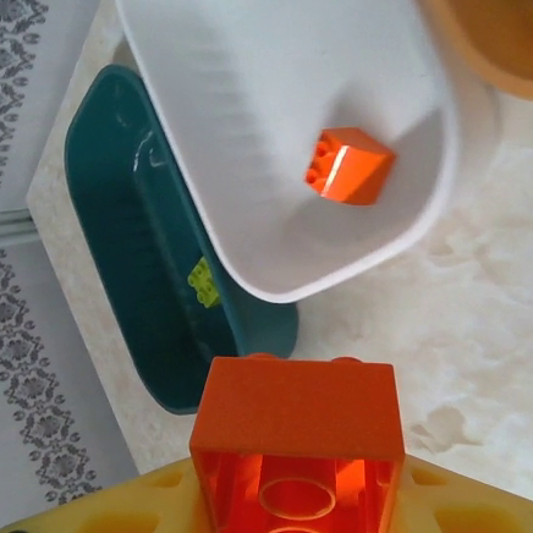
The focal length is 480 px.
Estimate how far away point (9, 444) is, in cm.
64.8
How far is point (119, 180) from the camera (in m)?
0.427
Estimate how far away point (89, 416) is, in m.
0.719
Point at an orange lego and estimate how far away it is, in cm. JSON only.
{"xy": [296, 445], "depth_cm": 7.7}
